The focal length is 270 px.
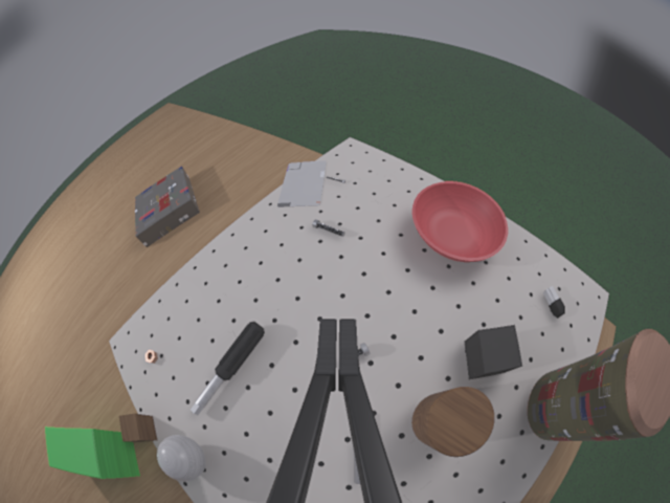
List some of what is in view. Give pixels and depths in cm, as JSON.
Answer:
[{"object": "cylinder", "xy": [454, 420], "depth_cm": 12.7}, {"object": "cube", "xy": [492, 351], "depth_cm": 16.6}, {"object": "ball", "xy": [181, 458], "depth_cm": 13.8}, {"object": "bowl", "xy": [460, 221], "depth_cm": 27.1}, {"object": "bolt", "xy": [363, 350], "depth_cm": 20.4}, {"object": "screwdriver", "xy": [230, 363], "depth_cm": 20.1}]

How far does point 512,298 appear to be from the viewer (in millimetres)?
219

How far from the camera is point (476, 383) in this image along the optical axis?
18.4cm

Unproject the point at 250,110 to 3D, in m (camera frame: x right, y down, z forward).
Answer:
(-0.757, -1.264, 2.087)

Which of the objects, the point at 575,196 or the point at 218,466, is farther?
the point at 575,196

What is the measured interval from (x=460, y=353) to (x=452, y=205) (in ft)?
0.531

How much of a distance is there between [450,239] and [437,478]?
22.6 centimetres

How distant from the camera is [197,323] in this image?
0.798 ft

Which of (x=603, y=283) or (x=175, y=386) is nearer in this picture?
(x=175, y=386)

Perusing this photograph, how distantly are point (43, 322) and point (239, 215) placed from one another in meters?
0.447

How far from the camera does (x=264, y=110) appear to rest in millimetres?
2039

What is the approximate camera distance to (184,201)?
1.019 ft

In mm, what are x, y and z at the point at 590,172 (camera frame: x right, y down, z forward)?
(1926, -595, 1285)

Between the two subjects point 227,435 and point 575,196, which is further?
point 575,196

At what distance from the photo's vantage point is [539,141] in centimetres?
149.1

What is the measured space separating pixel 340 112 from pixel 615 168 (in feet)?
8.051

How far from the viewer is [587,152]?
1415mm

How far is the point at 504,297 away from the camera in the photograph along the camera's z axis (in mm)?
221
